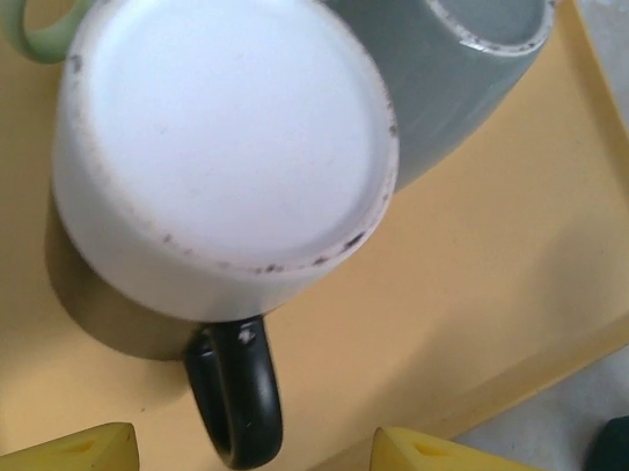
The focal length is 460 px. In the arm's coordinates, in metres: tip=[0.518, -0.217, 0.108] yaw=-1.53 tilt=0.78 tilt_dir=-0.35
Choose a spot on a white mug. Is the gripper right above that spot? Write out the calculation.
White mug: at (227, 144)
Going straight down, the gripper lands at: (175, 426)
Gap right in the image ≈ -0.015 m (as if seen from straight overhead; perspective puts the point's pixel right of the landing spot)
Gap up in the image ≈ 0.055 m
Image right, in the arm's axes = (cos(yaw), sin(yaw)) = (cos(-1.53), sin(-1.53)) = (0.041, -0.999)
Image up, in the arm's axes = (-sin(yaw), cos(yaw)) = (0.999, 0.041)
Move = gap right × image right + gap up × image up = -0.015 × (0.041, -0.999) + 0.055 × (0.999, 0.041) = (0.054, 0.017) m
New position = tip + move = (0.518, -0.217) + (0.054, 0.017) = (0.572, -0.200) m
Length of the move = √(0.054² + 0.017²) = 0.057 m
Lined up (within 0.02 m)? 0.057 ≥ 0.02, so no
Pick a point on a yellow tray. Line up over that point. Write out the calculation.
Yellow tray: at (487, 289)
Going straight down, the gripper lands at: (175, 426)
Gap right in the image ≈ 0.158 m
Gap up in the image ≈ 0.067 m
Image right, in the arm's axes = (cos(yaw), sin(yaw)) = (cos(-1.53), sin(-1.53)) = (0.041, -0.999)
Image up, in the arm's axes = (-sin(yaw), cos(yaw)) = (0.999, 0.041)
Move = gap right × image right + gap up × image up = 0.158 × (0.041, -0.999) + 0.067 × (0.999, 0.041) = (0.073, -0.155) m
New position = tip + move = (0.518, -0.217) + (0.073, -0.155) = (0.591, -0.372) m
Length of the move = √(0.073² + (-0.155)²) = 0.171 m
Lined up before the move (within 0.02 m)? 0.171 ≥ 0.02, so no
